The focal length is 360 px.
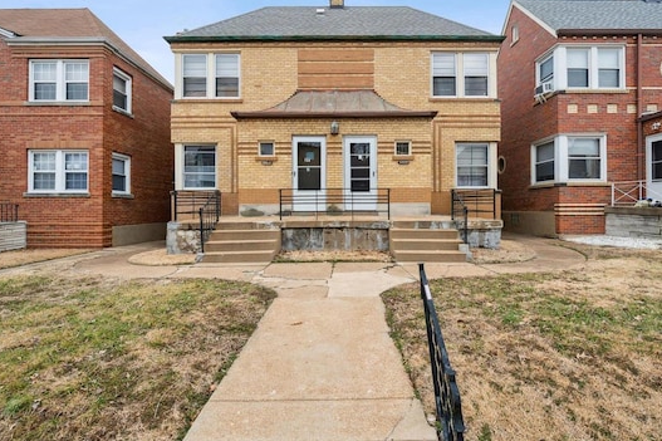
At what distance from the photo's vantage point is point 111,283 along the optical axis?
697cm

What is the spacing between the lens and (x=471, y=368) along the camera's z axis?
3.39 m

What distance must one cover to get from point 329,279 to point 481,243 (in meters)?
5.61

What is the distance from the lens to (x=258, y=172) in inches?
475

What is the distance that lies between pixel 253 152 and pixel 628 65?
14.6m

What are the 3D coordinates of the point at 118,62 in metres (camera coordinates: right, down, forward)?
(-8.15, -6.12, 13.72)

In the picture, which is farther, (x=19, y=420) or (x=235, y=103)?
(x=235, y=103)

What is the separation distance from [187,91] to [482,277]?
39.4 ft

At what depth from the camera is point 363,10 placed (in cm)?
1523

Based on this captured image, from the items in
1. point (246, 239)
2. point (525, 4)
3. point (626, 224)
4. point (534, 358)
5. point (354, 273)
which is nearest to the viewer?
point (534, 358)

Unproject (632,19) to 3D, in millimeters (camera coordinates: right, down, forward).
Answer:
(12541, -8367, 14013)

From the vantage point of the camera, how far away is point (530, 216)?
49.8 feet

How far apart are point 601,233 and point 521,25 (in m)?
9.80

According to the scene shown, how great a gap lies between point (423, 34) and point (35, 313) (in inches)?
532

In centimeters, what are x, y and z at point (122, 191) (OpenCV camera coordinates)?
(-830, -118, 1444)

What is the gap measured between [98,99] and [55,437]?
13347mm

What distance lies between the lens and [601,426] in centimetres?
264

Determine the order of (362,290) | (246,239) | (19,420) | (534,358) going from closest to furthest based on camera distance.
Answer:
(19,420)
(534,358)
(362,290)
(246,239)

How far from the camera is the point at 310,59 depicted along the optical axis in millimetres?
13010

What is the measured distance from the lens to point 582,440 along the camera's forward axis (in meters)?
2.53

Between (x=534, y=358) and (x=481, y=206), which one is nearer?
(x=534, y=358)

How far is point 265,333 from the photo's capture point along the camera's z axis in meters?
4.31

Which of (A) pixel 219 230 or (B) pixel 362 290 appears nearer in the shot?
(B) pixel 362 290
